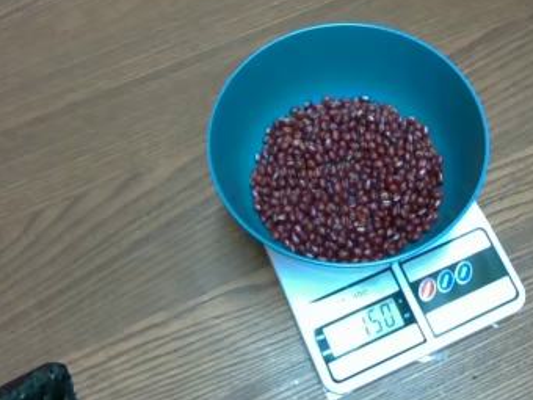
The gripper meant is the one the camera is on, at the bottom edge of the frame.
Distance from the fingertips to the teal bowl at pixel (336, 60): 295 mm.
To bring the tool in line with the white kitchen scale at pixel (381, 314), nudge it right.
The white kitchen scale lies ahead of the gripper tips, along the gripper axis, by 209 mm.
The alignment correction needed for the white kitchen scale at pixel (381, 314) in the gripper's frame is 38 mm to the right and 141 mm down.
